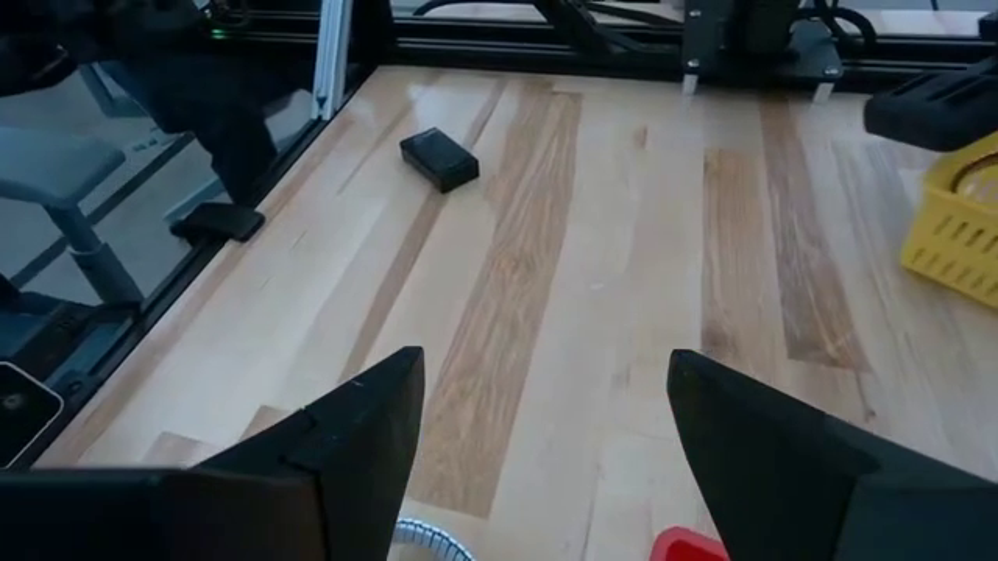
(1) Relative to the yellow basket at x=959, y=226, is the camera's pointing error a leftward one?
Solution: Yes.
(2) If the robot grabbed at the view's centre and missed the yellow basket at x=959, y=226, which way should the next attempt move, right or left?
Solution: Right.
